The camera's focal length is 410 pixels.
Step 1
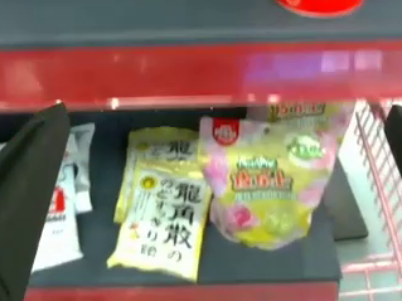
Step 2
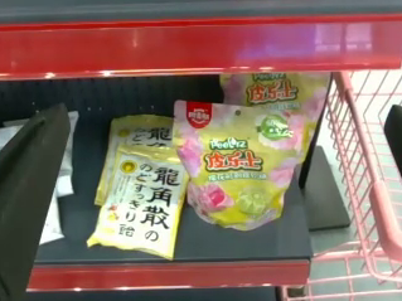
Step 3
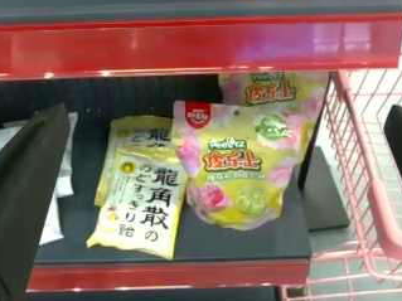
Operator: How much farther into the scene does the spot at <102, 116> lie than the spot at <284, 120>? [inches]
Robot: 9.9 inches.
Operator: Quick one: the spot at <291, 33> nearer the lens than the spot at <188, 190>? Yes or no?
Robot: Yes
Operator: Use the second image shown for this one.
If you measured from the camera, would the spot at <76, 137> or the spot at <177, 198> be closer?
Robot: It's the spot at <177, 198>.
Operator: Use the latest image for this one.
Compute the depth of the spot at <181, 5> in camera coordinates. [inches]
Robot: About 11.6 inches.
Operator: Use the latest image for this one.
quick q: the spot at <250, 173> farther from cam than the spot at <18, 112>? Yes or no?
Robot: No
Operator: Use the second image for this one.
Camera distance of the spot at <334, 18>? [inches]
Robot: Close to 11.5 inches.
